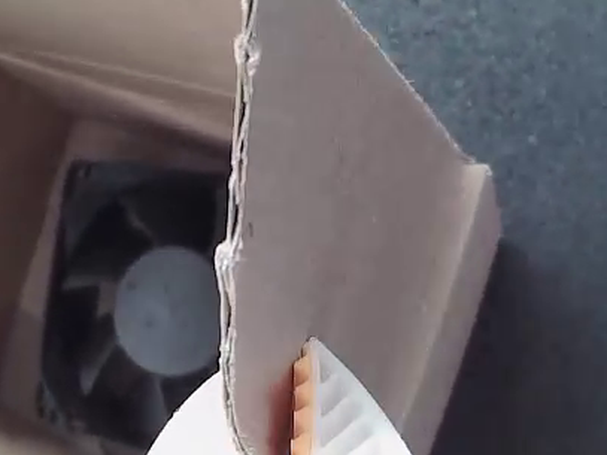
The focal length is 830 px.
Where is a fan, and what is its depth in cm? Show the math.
Location: (131, 325)
Opposite edges: (120, 442), (150, 167)
Size in pixels = sqrt((150 - 120)**2 + (442 - 167)**2) = 277 px
Real size ~ 9.3 cm
Depth = focal length * real size / size in pixels = 830 * 9.3 / 277 = 27.9 cm
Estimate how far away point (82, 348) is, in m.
0.27
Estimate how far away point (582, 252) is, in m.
0.25
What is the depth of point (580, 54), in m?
0.26
